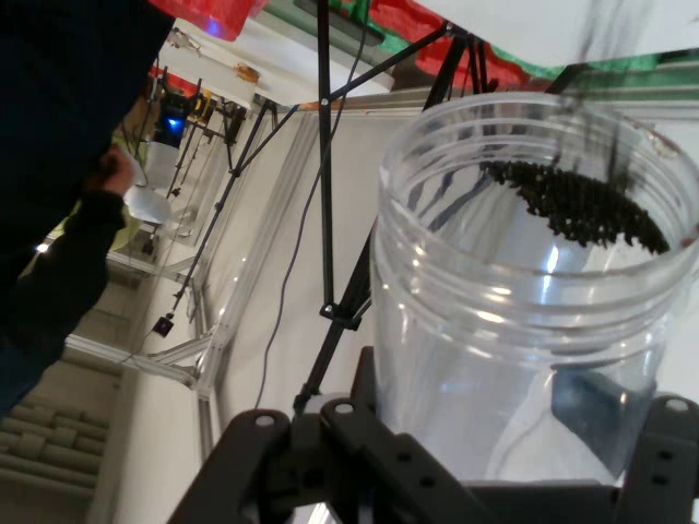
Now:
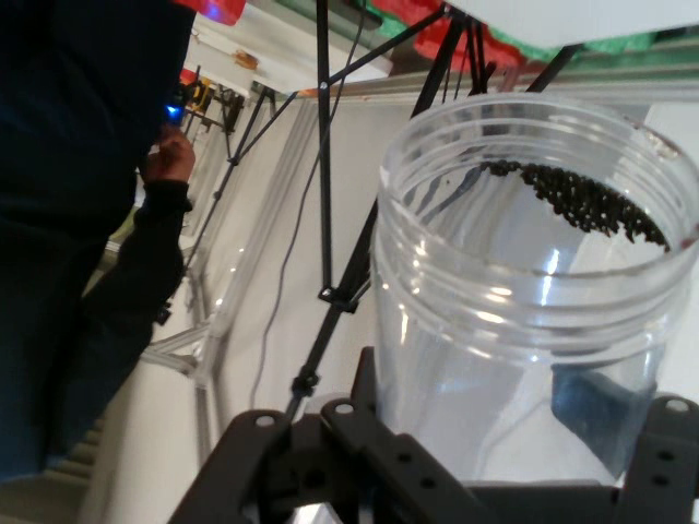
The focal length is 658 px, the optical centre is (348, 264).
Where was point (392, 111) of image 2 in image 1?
[394, 125]
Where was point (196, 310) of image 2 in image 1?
[198, 321]
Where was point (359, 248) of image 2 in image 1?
[361, 265]
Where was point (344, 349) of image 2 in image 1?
[347, 366]
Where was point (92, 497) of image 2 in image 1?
[93, 509]
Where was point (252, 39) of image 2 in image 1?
[254, 53]
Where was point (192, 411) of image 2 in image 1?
[194, 423]
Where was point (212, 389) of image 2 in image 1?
[215, 400]
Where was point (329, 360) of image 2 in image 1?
[331, 377]
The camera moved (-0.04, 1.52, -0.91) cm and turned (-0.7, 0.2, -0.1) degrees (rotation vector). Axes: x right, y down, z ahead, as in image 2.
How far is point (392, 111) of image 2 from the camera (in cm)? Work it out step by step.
Same point in image 1: (394, 125)
Lens distortion: small
With the camera's turn undone = (394, 125) rotated by (0.7, -0.2, 0.1) degrees = (392, 117)
Disparity in y = 117 − 111 = 6 px, too small to triangulate
Estimated depth ≈ 183.1 cm
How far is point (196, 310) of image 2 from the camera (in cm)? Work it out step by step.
Same point in image 1: (198, 321)
Lens distortion: small
With the camera's turn undone = (198, 321) rotated by (0.7, -0.2, 0.1) degrees = (196, 313)
Disparity in y = 313 − 310 = 3 px, too small to triangulate
Estimated depth ≈ 425.2 cm
